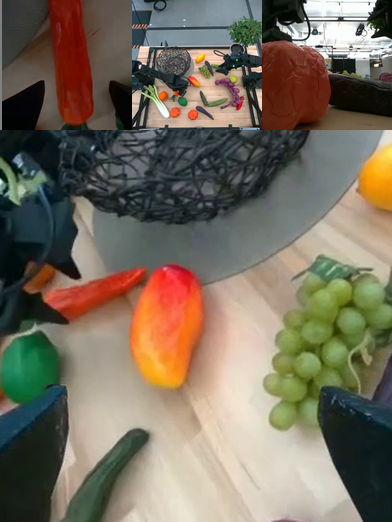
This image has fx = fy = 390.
<question>What distance lies between the red-yellow mango near (166, 326) and the tips of the gripper? Use centimetres. Leave out the unit.</question>
<answer>23.2</answer>
<question>How much more must the gripper move forward for its fingers to be level with the grapes near (327, 349)? Use centimetres. Leave out the unit.</question>
<answer>14.7</answer>
<question>My fingers vs the grapes near (327, 349): how far apart, left to right? Use centimetres.</question>
<answer>right 10.2</answer>
